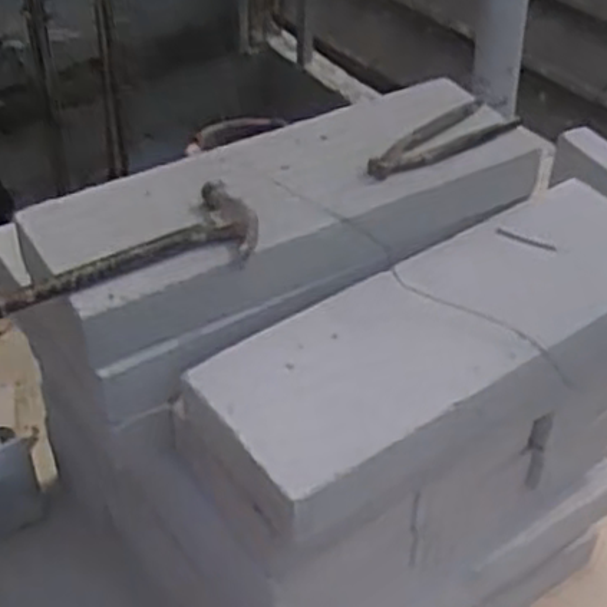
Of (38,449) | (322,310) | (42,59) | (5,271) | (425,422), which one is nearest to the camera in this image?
(425,422)

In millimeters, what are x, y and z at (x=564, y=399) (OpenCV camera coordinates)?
(304, 112, 1149)

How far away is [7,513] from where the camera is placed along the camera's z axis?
5.074 ft

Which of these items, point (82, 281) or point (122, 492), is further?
point (122, 492)

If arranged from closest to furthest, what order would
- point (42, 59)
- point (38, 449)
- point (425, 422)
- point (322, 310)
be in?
point (425, 422)
point (322, 310)
point (38, 449)
point (42, 59)

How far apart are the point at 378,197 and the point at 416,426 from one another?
280 millimetres

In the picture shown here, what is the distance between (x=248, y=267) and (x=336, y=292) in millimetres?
121

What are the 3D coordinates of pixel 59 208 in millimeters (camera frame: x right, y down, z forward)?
(-272, -106, 1098)

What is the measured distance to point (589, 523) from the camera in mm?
1427

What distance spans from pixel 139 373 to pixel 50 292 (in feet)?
0.424

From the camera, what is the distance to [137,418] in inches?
42.21

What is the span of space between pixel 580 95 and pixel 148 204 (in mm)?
2039

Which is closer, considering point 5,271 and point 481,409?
point 481,409

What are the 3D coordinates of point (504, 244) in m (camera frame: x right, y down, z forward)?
(0.238, -0.070, 1.159)

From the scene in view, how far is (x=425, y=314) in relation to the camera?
1075mm

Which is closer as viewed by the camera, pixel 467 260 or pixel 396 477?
pixel 396 477

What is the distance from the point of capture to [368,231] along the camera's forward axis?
109.3 centimetres

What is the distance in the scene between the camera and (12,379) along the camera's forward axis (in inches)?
71.38

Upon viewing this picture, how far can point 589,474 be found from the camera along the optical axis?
1.331m

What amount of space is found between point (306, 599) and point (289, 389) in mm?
228

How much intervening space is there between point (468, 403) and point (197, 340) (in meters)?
0.289

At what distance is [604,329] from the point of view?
111.7 cm

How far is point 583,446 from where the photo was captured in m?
1.271
